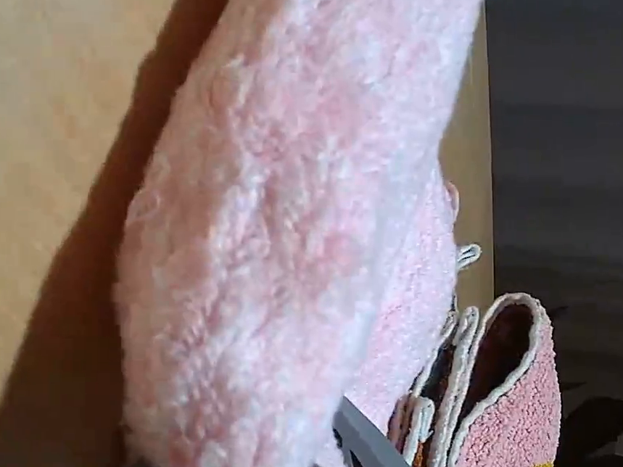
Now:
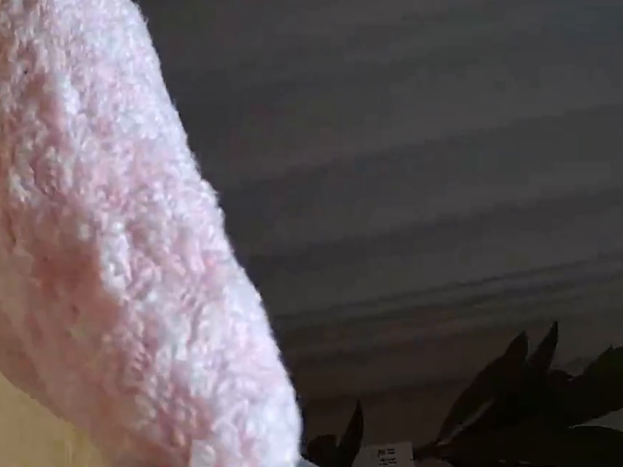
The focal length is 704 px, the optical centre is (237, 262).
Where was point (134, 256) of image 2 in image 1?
moved
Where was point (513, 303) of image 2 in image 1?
out of view
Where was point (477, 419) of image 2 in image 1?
out of view
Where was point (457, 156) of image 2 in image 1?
out of view
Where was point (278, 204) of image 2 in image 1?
out of view
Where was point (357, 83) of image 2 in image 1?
out of view
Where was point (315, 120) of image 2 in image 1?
out of view
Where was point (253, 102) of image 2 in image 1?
out of view
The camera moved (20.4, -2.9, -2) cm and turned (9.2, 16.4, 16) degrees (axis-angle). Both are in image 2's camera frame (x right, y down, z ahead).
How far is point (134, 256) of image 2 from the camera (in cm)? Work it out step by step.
In image 1: it moved, so can't triangulate
Depth ≈ 11.5 cm
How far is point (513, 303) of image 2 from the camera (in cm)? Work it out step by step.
In image 1: out of view, so can't triangulate
Depth ≈ 146.1 cm
